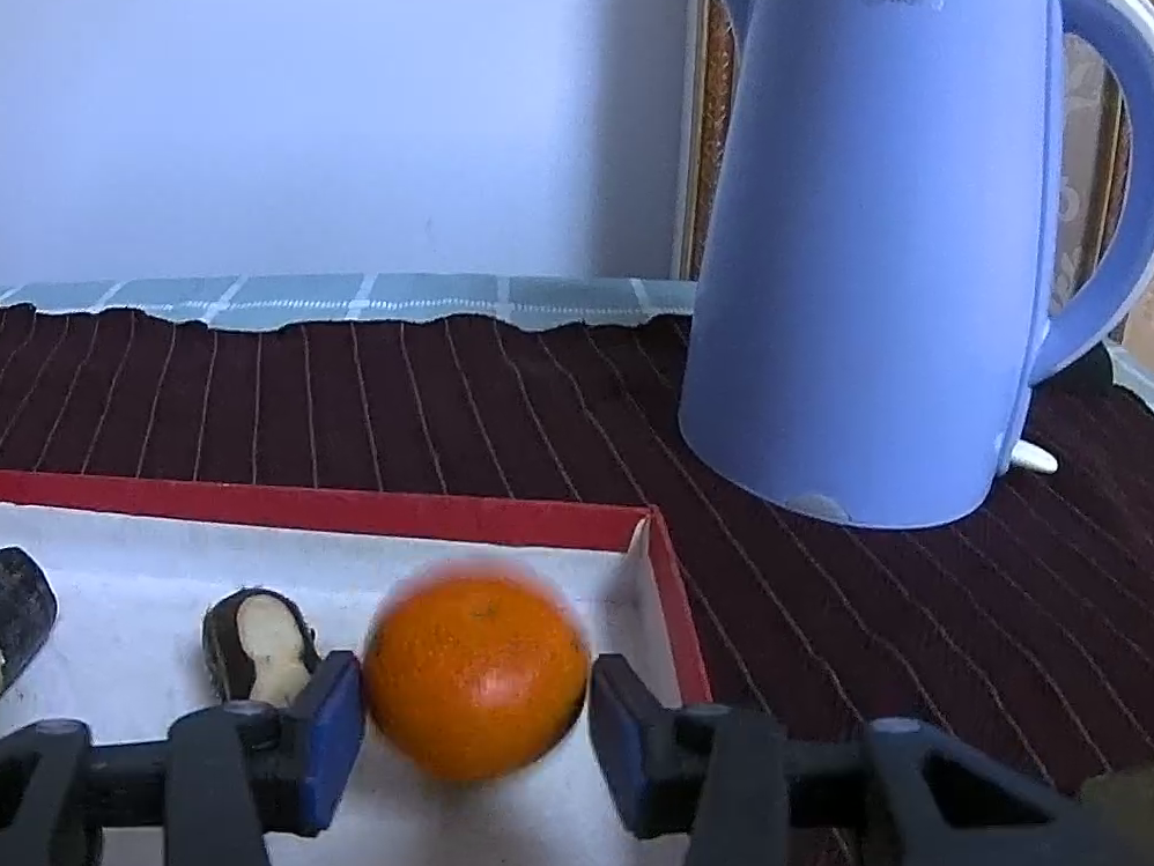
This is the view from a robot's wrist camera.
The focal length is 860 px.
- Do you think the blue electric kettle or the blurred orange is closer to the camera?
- The blurred orange is nearer.
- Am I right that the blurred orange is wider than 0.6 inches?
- yes
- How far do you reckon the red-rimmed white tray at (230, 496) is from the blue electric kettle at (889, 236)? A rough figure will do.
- Close to 9 inches.
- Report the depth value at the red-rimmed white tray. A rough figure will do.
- Roughly 10 inches from the viewpoint.
